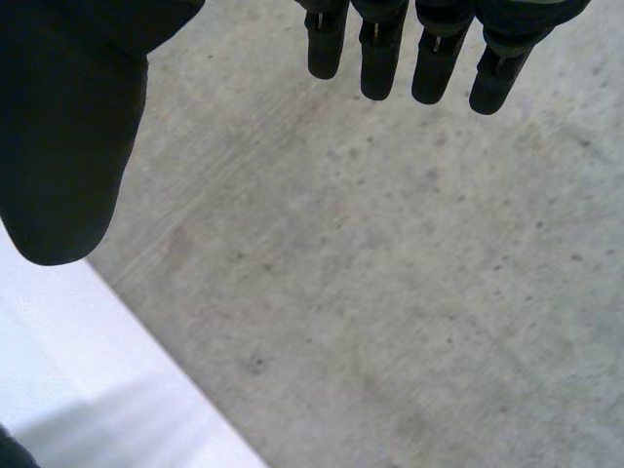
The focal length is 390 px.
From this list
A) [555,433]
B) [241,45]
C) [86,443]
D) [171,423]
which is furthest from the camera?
[241,45]

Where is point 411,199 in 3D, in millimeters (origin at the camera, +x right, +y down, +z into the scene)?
(132, -40, 492)

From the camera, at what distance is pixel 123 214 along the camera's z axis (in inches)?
20.53

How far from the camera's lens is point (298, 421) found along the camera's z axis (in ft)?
1.530

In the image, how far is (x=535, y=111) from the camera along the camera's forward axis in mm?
495

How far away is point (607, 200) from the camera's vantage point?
472 mm

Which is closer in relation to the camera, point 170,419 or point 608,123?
point 170,419

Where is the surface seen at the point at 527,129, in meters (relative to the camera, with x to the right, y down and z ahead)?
(0.283, -0.131, 0.492)

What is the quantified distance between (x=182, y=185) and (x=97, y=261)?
153 mm

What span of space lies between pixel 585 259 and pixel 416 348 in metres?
0.233

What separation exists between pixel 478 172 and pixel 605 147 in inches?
6.39

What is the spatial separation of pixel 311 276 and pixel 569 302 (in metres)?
0.315

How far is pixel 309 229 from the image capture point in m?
0.497

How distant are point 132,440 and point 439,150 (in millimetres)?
459

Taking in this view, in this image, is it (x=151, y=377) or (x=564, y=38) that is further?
(x=564, y=38)

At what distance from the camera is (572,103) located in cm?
49.2

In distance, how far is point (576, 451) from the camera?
43.7 centimetres

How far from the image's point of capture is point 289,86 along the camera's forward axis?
0.527 m

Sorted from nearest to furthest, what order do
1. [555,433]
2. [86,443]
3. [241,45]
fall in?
[86,443] → [555,433] → [241,45]

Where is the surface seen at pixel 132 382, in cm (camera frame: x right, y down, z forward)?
(-17.6, 15.1, 38.0)

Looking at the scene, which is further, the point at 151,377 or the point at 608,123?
the point at 608,123

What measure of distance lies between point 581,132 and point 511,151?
9.2 centimetres

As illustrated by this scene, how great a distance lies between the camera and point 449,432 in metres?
0.450
